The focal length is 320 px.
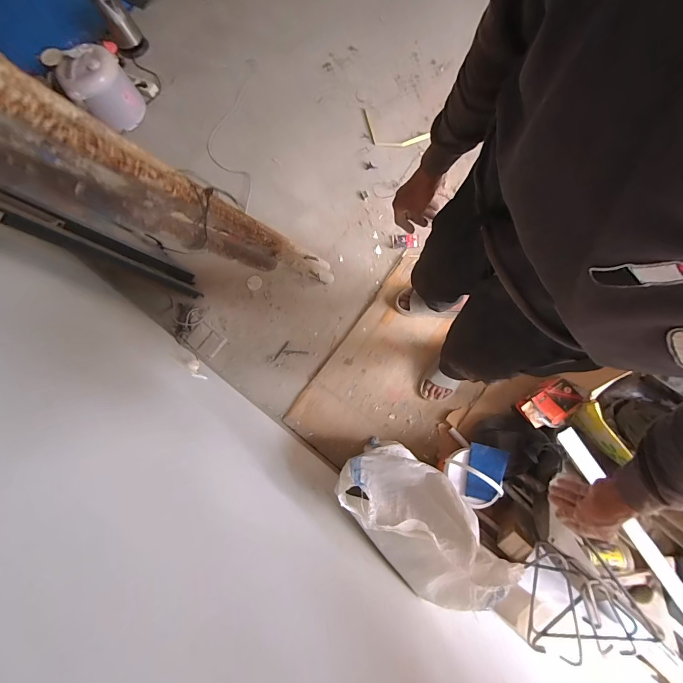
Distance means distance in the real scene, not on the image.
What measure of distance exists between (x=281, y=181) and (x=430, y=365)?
38.65 inches

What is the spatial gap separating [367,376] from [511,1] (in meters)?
1.00

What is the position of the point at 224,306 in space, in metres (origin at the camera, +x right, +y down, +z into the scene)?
(-0.483, -0.144, 1.338)

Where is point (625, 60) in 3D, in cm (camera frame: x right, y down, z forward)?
(13.8, -13.6, 15.7)

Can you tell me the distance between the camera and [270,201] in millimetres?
1340

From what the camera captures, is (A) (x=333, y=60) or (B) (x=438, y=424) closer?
(B) (x=438, y=424)

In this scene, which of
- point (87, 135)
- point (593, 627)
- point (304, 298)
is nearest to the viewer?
point (87, 135)

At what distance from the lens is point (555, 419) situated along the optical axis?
3.039 ft

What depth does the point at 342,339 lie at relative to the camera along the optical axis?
1234 millimetres

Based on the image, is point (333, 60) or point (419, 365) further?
point (333, 60)

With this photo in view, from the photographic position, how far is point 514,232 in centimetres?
34.4

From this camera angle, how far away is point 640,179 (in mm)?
171

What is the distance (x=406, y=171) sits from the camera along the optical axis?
1.36 m

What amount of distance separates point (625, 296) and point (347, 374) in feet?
3.29

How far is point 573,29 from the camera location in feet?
0.58

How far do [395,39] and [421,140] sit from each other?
694 millimetres

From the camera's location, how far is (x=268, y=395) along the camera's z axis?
1212 millimetres

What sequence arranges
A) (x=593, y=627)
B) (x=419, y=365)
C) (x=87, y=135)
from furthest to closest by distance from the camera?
(x=419, y=365) > (x=593, y=627) > (x=87, y=135)

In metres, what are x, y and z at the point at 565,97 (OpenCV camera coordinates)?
(0.134, -0.146, 0.194)

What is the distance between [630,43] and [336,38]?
6.629 ft

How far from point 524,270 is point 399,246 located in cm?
98.5

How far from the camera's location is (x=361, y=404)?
45.26 inches

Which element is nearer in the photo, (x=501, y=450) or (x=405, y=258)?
(x=501, y=450)
